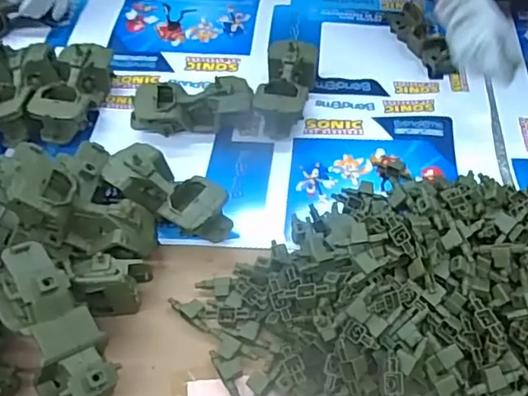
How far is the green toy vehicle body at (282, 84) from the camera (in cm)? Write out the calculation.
Endpoints: (302, 41), (271, 138)
Physical size: about 16.1 cm
Apparent size = sqrt((302 - 271)^2 + (138 - 41)^2) = 102 px
Focal length: about 540 px
Depth = focal length * physical size / apparent size = 540 * 16.1 / 102 = 85.2 cm
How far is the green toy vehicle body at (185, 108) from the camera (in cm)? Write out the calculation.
Endpoints: (131, 112), (252, 101)
Physical size: about 18.6 cm
Apparent size = sqrt((252 - 131)^2 + (112 - 101)^2) = 121 px
Depth = focal length * physical size / apparent size = 540 * 18.6 / 121 = 83.0 cm
